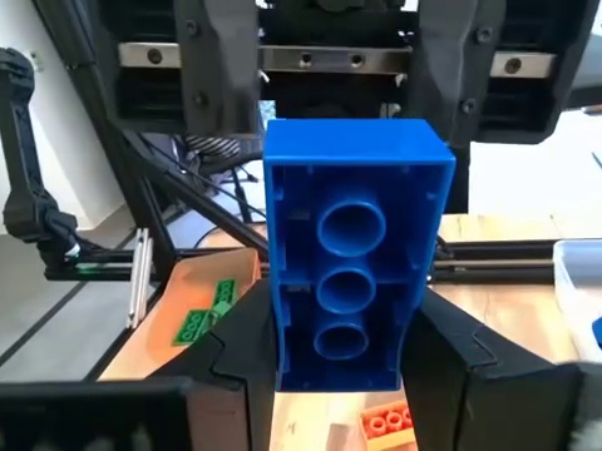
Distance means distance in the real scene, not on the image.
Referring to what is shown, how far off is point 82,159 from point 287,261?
3228mm

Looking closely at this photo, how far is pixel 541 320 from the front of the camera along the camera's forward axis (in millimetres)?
477

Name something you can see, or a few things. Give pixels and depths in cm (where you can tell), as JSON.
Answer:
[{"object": "blue block", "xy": [351, 237], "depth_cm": 7.9}, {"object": "clear tray", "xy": [587, 268]}]

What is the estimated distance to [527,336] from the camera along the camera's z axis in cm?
46.1

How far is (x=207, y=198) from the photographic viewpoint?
592 mm

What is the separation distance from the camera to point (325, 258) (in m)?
0.08

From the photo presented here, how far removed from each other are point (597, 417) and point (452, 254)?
578 millimetres

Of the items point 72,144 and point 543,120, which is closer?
point 543,120

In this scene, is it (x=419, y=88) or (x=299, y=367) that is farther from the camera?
(x=419, y=88)

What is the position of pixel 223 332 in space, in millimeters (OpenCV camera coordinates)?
(-14, 20, 74)

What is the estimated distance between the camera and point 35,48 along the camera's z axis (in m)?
2.54

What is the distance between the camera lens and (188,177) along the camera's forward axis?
1.975ft

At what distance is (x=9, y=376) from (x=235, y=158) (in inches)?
54.79

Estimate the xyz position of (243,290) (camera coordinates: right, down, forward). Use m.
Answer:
(-0.084, 0.095, 0.596)

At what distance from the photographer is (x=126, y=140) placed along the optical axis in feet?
1.82

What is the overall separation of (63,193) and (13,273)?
61.6 centimetres

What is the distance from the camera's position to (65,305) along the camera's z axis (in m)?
2.16

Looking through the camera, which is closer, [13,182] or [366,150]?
[366,150]
